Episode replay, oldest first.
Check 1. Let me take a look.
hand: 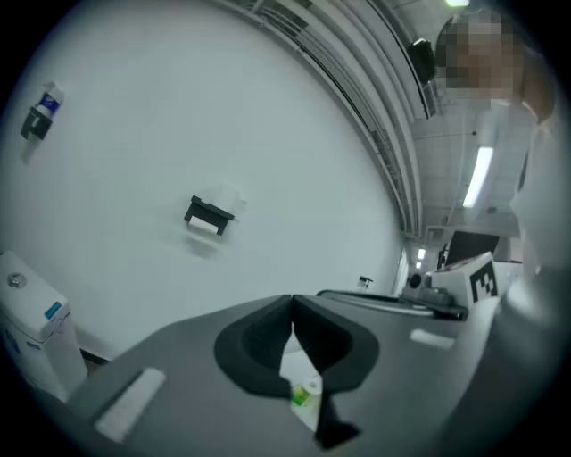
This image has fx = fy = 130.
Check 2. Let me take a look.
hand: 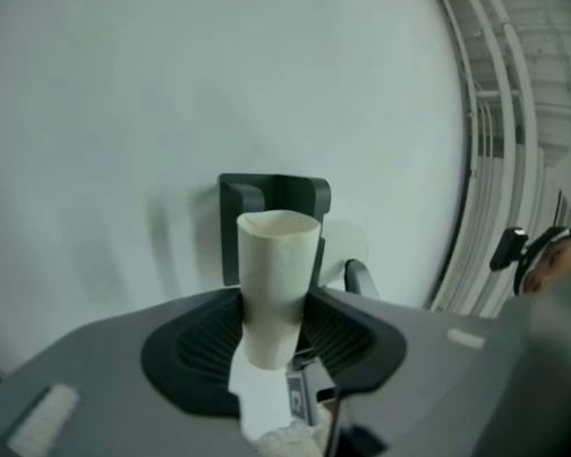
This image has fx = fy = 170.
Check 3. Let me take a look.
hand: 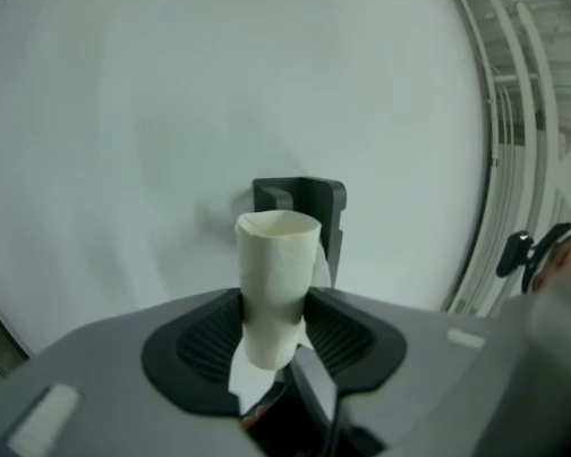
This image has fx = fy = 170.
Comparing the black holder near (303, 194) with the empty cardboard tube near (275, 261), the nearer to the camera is the empty cardboard tube.
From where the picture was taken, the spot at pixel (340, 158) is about 11.0 inches away.
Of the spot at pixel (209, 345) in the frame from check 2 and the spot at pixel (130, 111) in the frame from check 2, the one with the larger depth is the spot at pixel (130, 111) in the frame from check 2.
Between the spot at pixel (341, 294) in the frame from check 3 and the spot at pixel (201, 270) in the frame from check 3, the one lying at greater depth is the spot at pixel (201, 270) in the frame from check 3.
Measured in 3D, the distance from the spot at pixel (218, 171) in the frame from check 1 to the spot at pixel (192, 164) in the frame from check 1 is 2.8 inches.
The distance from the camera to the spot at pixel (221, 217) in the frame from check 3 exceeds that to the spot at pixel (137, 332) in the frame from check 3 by 7.8 inches.
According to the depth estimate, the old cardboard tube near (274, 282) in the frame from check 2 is 3.1 inches from the camera.
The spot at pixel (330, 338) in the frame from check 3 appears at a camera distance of 3.7 inches.
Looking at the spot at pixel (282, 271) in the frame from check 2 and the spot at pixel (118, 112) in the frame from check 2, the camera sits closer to the spot at pixel (282, 271) in the frame from check 2.
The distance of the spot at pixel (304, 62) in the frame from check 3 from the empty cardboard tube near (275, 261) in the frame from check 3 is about 11.8 inches.
